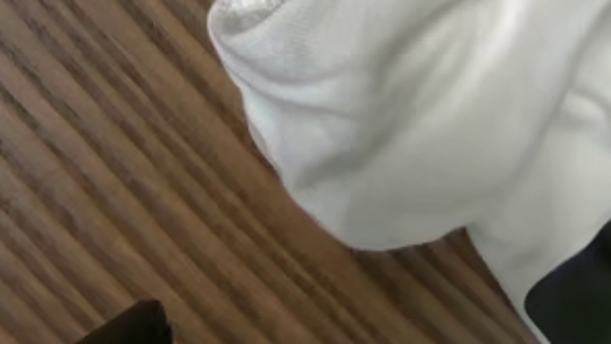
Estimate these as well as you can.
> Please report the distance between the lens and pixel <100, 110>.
Somewhere near 144 mm.
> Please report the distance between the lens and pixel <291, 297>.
Somewhere near 156 mm.
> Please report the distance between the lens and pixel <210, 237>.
Somewhere near 151 mm.
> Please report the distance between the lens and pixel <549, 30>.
Somewhere near 126 mm.
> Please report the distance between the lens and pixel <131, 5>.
Somewhere near 138 mm.
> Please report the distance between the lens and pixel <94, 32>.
Somewhere near 139 mm.
